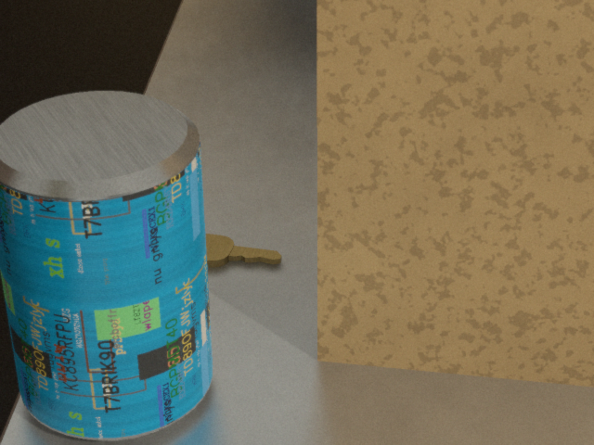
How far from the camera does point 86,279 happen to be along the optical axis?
0.42 m

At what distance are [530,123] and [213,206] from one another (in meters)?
0.21

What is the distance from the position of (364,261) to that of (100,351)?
0.10m

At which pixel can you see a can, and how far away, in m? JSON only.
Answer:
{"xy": [105, 262], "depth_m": 0.419}

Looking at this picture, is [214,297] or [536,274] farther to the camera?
[214,297]

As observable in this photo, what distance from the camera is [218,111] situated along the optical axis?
690 mm

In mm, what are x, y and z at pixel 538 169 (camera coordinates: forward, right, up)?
(443, 84, 19)

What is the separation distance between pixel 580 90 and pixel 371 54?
7.1cm

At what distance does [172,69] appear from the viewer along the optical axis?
0.74 meters

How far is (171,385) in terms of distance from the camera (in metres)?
0.46

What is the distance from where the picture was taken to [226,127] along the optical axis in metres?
0.67

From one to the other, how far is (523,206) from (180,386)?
0.458 ft

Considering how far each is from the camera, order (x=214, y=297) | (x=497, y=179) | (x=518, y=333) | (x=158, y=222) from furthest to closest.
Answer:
(x=214, y=297)
(x=518, y=333)
(x=497, y=179)
(x=158, y=222)

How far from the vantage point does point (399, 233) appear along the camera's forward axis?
467 mm

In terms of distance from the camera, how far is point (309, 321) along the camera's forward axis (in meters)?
0.53

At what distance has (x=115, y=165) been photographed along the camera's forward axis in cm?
41.5

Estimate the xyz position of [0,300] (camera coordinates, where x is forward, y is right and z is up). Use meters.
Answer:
(2.065, -0.482, -0.128)

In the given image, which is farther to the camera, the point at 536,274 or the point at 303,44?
the point at 303,44
